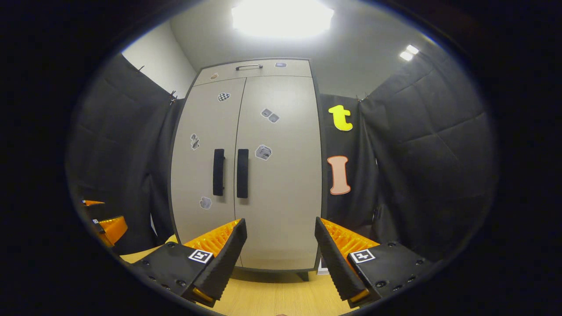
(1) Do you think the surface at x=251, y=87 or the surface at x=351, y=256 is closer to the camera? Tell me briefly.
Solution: Pretty sure it's the surface at x=351, y=256.
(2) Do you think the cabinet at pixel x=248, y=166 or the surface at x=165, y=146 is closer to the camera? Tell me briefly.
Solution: Pretty sure it's the cabinet at pixel x=248, y=166.
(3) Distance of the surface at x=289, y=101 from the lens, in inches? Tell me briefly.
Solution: Roughly 17.8 inches.
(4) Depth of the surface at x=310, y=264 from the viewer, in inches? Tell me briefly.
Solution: The camera is 14.7 inches from the surface at x=310, y=264.
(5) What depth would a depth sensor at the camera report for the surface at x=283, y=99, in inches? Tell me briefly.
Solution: Roughly 17.8 inches from the viewpoint.
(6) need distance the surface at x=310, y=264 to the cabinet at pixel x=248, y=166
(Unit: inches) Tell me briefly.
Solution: Roughly 18.2 inches in a straight line.
